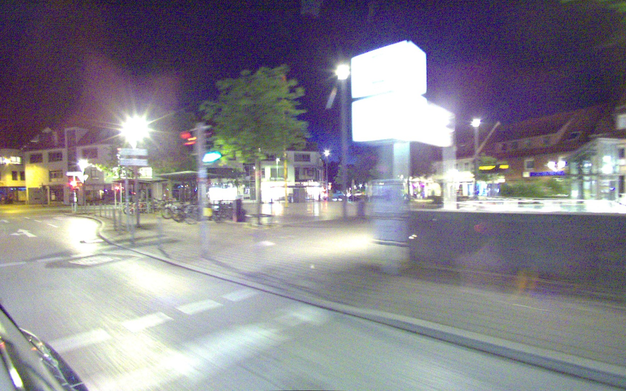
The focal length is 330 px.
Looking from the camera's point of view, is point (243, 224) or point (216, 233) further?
point (243, 224)

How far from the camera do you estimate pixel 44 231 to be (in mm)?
15228

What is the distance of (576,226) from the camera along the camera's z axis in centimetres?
466

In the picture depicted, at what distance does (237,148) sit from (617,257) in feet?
36.7

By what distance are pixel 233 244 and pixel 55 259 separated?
14.3 ft

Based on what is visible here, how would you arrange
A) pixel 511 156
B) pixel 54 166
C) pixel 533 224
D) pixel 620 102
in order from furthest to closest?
pixel 54 166 > pixel 511 156 > pixel 620 102 > pixel 533 224

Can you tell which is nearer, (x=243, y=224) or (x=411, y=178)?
(x=243, y=224)

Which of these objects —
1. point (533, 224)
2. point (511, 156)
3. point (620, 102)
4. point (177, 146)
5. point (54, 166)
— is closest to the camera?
point (533, 224)

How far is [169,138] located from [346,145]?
11.2 meters

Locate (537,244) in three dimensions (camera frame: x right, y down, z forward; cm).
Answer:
(354, 76, 502)

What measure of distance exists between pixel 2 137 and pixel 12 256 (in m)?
95.8

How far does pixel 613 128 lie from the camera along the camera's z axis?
1280 inches

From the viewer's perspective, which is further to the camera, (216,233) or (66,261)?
(216,233)

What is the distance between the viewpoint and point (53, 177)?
6034cm

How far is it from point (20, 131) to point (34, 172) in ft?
78.8

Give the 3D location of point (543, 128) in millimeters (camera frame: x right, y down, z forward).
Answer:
(29258, -7991, 40420)

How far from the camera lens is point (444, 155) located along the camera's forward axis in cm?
5385

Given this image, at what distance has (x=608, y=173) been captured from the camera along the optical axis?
2128 cm

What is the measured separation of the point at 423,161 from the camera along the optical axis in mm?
48692

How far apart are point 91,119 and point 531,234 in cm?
7480

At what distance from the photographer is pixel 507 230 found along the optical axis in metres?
5.26

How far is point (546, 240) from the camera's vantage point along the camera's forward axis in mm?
4921

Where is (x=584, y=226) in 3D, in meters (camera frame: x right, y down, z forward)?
(3.93, 0.45, 4.63)
